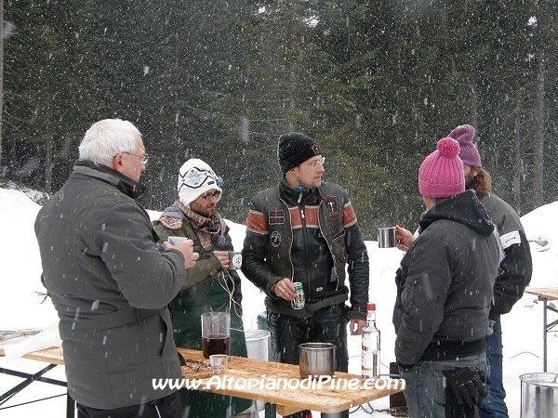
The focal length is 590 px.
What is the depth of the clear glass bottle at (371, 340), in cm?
279.9
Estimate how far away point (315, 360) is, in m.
2.701
